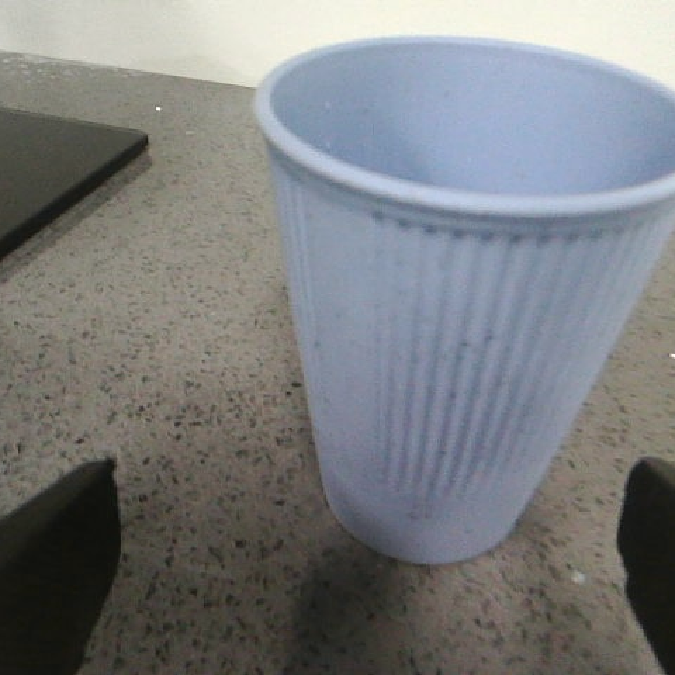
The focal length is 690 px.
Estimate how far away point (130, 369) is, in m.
0.22
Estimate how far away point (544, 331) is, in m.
0.11
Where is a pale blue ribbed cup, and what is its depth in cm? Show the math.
Pixel: (466, 176)
Opposite edges: (468, 38), (546, 469)
Apparent size = √((546 − 468)² + (469 − 38)²) = 438 px
True size ≈ 9.2 cm
Distance = focal length × true size / apparent size = 690 × 9.2 / 438 = 14.5 cm
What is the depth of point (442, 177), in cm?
15.1
